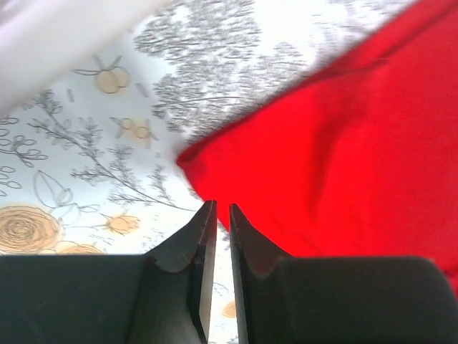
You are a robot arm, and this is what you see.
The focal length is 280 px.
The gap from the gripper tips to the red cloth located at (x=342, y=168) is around 110mm.
